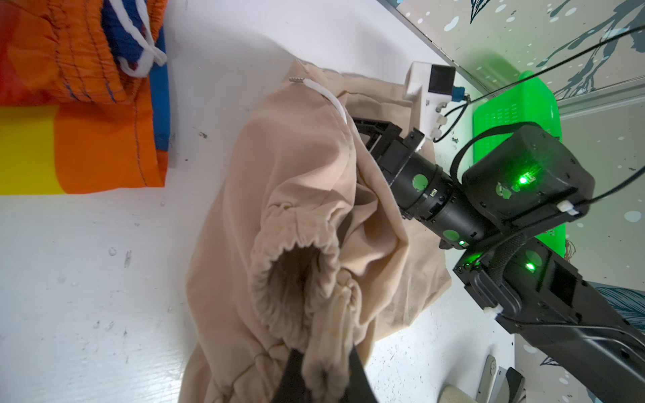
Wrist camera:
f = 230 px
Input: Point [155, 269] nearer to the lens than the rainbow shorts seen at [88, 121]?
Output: nope
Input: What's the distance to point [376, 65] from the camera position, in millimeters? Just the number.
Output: 340
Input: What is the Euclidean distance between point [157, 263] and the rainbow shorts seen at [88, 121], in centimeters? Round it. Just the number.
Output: 10
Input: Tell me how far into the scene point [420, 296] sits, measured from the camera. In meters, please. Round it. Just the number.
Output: 0.36
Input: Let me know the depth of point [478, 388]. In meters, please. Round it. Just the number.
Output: 0.48
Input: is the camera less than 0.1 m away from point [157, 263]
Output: nope
